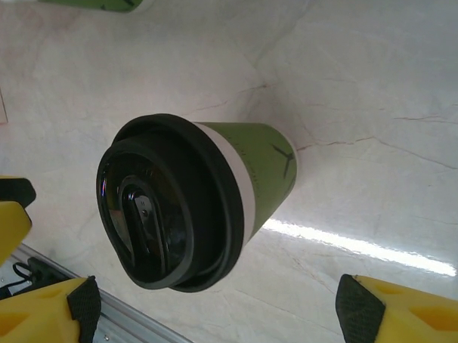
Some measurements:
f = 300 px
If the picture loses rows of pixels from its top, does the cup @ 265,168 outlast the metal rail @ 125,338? no
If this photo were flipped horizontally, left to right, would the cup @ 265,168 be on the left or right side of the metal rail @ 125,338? left
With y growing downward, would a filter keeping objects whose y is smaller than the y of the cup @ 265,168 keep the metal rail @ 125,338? no
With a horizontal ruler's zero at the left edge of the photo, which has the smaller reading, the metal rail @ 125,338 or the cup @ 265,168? the metal rail
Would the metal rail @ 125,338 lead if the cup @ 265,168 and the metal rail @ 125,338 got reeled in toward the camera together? no
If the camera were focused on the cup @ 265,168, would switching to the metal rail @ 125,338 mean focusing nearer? no
